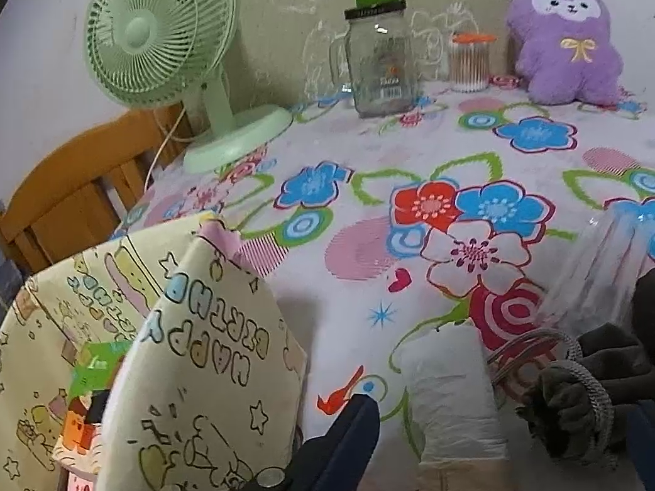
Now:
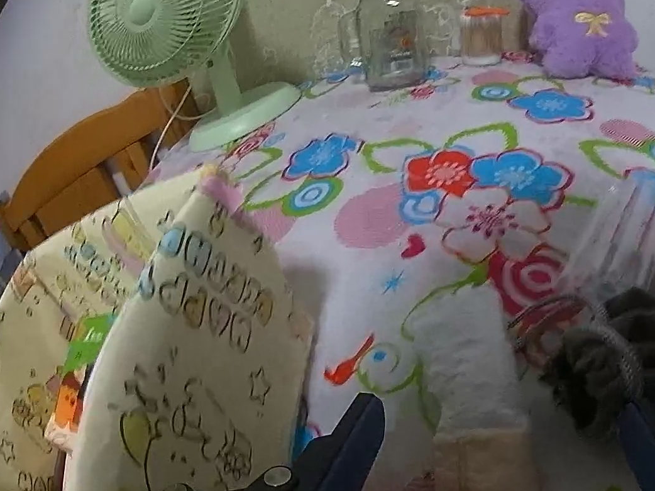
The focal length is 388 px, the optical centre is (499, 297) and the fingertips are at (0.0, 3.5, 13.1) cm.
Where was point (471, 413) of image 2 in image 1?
[453, 442]
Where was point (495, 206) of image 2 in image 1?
[478, 240]
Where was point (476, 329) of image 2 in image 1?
[458, 365]
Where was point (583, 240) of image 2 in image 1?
[560, 275]
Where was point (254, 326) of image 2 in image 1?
[253, 362]
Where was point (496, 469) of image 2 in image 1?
out of view
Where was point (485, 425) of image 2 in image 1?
[466, 454]
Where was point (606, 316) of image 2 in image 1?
[580, 353]
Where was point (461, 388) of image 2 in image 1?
[443, 419]
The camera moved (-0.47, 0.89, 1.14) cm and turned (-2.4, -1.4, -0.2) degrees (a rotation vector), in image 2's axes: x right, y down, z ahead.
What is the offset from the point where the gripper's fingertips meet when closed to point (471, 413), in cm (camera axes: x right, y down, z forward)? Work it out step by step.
Same point in image 1: (453, 442)
Lens distortion: too large to triangulate
Estimated depth ≈ 12.9 cm
Right of the camera = (x − centre x) × depth ÷ focal length = (471 − 499) × 12.9 ÷ 388 = -0.9 cm
Down from the camera = (y − centre y) × depth ÷ focal length = (413 − 297) × 12.9 ÷ 388 = 3.9 cm
Offset = (right, down, depth) − fingertips = (-0.9, 3.9, 12.9) − (0.0, 3.5, 13.1) = (-0.9, 0.4, -0.2) cm
Would closing now pinch that exact spot? yes
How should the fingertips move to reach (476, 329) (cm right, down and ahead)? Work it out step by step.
Same point in image 1: (458, 365)
Lens distortion: small
Without the rotation = (458, 365) rotated by (2.4, 1.4, 0.2) degrees = (468, 348)
Disparity in y = 348 − 329 = 19 px
Pixels from centre = 348 − 297 = 51 px
Depth = (focal length × move down − pixels from centre × move ahead) ÷ disparity = (388 × 0.89 − 51 × 1.14) ÷ 19 = (345.32 − 58.14) ÷ 19 = 287.18 ÷ 19 = 15.1 cm
Right of the camera = (x − centre x) × depth ÷ focal length = (476 − 499) × 15.1 ÷ 388 = -0.9 cm
Down from the camera = (y − centre y) × depth ÷ focal length = (329 − 297) × 15.1 ÷ 388 = 1.2 cm
Offset = (right, down, depth) − fingertips = (-0.9, 1.2, 15.1) − (0.0, 3.5, 13.1) = (-0.9, -2.3, 2.0) cm
Would closing now pinch that exact spot? no
